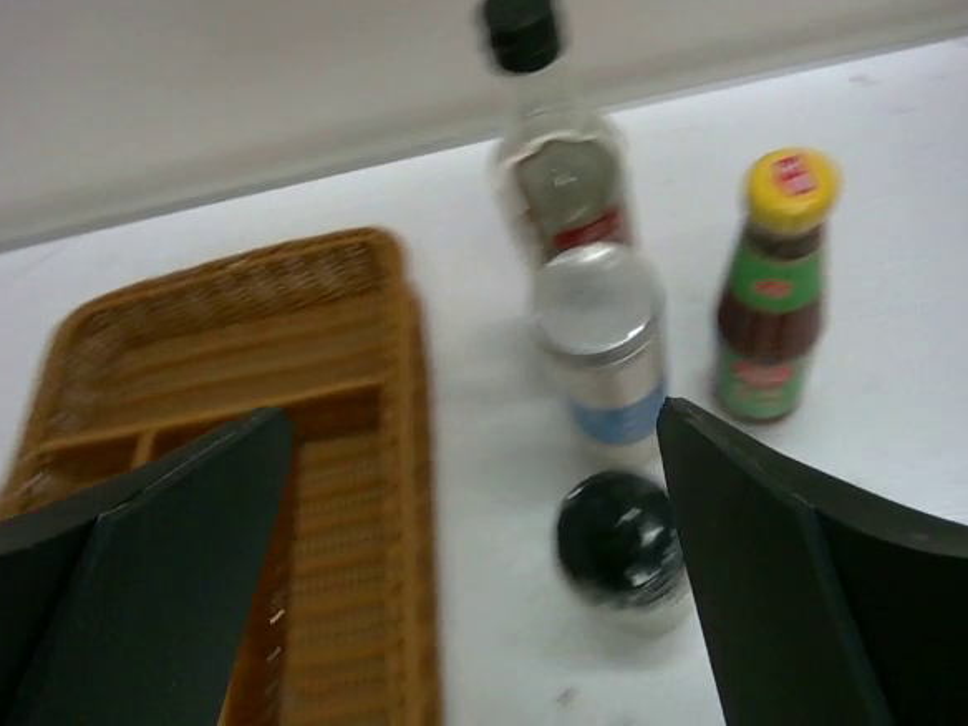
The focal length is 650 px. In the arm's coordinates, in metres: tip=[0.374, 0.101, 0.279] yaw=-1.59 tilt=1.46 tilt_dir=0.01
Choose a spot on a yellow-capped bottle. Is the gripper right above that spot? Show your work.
Yellow-capped bottle: at (768, 320)
Where the gripper would land: (577, 565)
Offset right in the picture ≈ 0.095 m
Offset up in the picture ≈ 0.096 m
Picture right, in the arm's axes = (cos(yaw), sin(yaw)) = (cos(-1.59), sin(-1.59)) = (-0.019, -1.000)
Picture up, in the arm's axes = (-sin(yaw), cos(yaw)) = (1.000, -0.019)
Move = offset right × picture right + offset up × picture up = 0.095 × (-0.019, -1.000) + 0.096 × (1.000, -0.019) = (0.094, -0.097) m
New position = tip + move = (0.374, 0.101) + (0.094, -0.097) = (0.468, 0.004) m
Distance to move = √(0.094² + (-0.097)²) = 0.135 m
Lined up (within 0.02 m)? 0.135 ≥ 0.02, so no
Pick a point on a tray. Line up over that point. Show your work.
Tray: at (304, 327)
Where the gripper would land: (577, 565)
Offset right in the picture ≈ -0.209 m
Offset up in the picture ≈ 0.215 m
Picture right, in the arm's axes = (cos(yaw), sin(yaw)) = (cos(-1.59), sin(-1.59)) = (-0.019, -1.000)
Picture up, in the arm's axes = (-sin(yaw), cos(yaw)) = (1.000, -0.019)
Move = offset right × picture right + offset up × picture up = -0.209 × (-0.019, -1.000) + 0.215 × (1.000, -0.019) = (0.219, 0.205) m
New position = tip + move = (0.374, 0.101) + (0.219, 0.205) = (0.593, 0.306) m
Distance to move = √(0.219² + 0.205²) = 0.300 m
Lined up before moving (within 0.02 m)? 0.300 ≥ 0.02, so no
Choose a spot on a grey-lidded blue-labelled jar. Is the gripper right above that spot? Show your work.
Grey-lidded blue-labelled jar: at (599, 294)
Where the gripper would land: (577, 565)
Offset right in the picture ≈ 0.025 m
Offset up in the picture ≈ 0.102 m
Picture right, in the arm's axes = (cos(yaw), sin(yaw)) = (cos(-1.59), sin(-1.59)) = (-0.019, -1.000)
Picture up, in the arm's axes = (-sin(yaw), cos(yaw)) = (1.000, -0.019)
Move = offset right × picture right + offset up × picture up = 0.025 × (-0.019, -1.000) + 0.102 × (1.000, -0.019) = (0.102, -0.027) m
New position = tip + move = (0.374, 0.101) + (0.102, -0.027) = (0.476, 0.074) m
Distance to move = √(0.102² + (-0.027)²) = 0.106 m
Lined up (within 0.02 m)? 0.106 ≥ 0.02, so no
